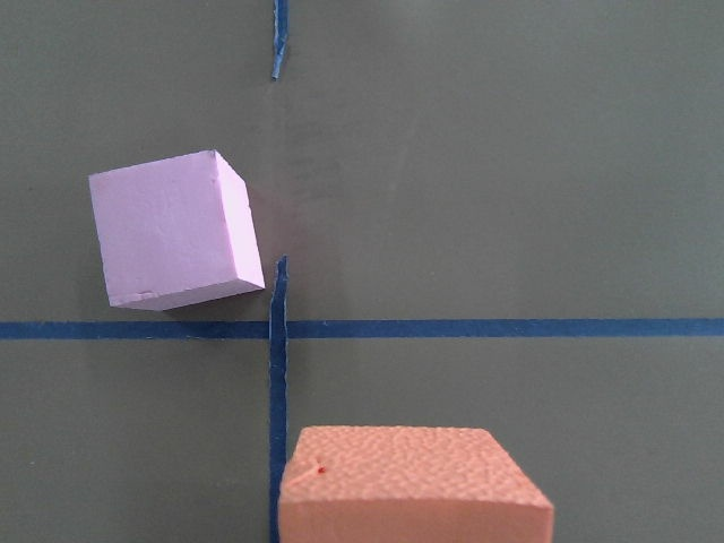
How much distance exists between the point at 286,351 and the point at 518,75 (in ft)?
0.660

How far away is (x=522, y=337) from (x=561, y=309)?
0.027m

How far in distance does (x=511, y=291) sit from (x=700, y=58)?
17.3 cm

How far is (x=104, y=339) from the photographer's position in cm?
28.3

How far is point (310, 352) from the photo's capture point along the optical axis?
282 mm

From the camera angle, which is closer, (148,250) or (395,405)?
(148,250)

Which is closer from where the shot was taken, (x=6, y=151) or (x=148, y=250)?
(x=148, y=250)

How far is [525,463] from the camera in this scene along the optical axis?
276mm

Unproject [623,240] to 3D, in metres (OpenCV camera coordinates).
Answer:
(0.143, -0.018, 0.287)

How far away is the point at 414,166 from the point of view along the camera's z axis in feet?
0.957

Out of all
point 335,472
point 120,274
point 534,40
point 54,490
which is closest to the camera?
point 335,472

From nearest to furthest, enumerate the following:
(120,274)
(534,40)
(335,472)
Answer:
(335,472), (120,274), (534,40)

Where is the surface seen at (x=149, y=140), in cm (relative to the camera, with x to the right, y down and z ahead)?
(-11.9, -7.5, 29.5)

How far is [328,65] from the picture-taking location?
0.978ft

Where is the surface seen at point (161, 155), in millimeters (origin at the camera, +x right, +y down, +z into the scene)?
(-112, -66, 294)

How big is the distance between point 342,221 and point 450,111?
8.7cm

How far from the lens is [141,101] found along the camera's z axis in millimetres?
297

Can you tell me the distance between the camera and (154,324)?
0.930ft

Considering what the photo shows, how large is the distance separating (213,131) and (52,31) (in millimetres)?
113

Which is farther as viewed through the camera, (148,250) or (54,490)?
(54,490)

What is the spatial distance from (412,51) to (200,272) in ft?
0.573

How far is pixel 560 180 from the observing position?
290 mm

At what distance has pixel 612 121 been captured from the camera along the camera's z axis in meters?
0.293
